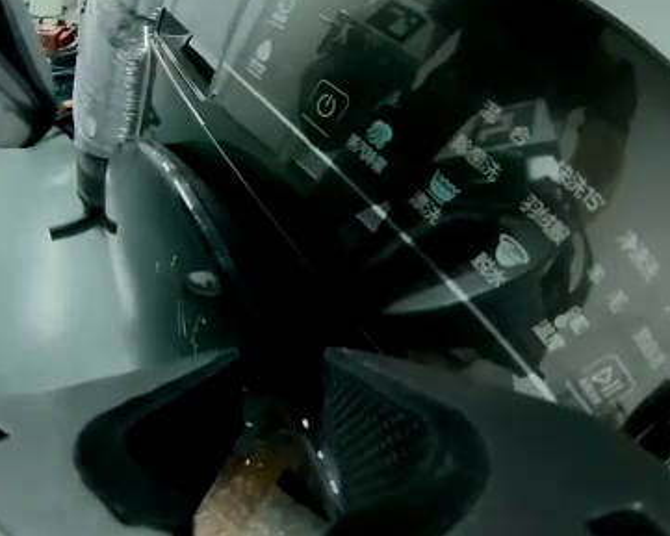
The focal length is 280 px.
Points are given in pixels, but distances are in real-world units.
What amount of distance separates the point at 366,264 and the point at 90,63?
2.908 feet

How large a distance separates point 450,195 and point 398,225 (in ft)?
0.065

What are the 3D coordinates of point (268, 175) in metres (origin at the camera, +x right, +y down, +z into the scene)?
(-0.031, -0.043, 0.124)

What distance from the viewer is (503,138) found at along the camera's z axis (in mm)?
67

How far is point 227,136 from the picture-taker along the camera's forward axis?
0.448 ft

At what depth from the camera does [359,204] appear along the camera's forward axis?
0.099m

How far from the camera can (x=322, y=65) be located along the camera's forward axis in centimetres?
8.9

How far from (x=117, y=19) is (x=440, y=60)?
0.776m

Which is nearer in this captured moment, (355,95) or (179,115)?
(355,95)

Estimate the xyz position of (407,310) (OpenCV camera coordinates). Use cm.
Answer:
(2.5, 1.5, 10.1)

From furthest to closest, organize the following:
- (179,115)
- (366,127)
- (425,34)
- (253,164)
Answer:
(179,115), (253,164), (366,127), (425,34)

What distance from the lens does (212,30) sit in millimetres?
125

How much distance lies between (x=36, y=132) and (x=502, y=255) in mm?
165

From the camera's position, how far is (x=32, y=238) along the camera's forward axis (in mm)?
577

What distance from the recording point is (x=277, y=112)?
0.358 ft

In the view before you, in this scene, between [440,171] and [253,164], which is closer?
[440,171]

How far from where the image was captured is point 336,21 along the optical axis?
80mm

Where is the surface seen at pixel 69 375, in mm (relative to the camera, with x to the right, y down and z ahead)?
(-622, 302, 503)

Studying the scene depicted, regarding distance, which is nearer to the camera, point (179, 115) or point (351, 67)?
point (351, 67)

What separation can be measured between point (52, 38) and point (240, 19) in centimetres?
143.4

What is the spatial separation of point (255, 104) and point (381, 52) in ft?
0.226

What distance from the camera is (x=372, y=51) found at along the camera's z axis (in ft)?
0.254

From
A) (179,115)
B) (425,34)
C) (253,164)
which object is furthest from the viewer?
(179,115)
